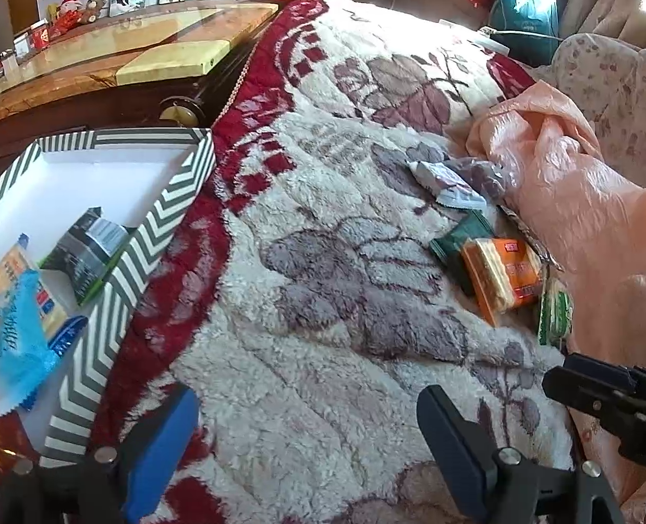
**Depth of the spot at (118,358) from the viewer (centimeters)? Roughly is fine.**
About 16cm.

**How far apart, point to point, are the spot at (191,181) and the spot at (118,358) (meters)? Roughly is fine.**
About 0.13m.

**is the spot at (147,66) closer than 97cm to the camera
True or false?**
True.

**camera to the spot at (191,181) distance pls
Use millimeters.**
About 208mm.

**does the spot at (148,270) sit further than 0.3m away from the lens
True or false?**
False.

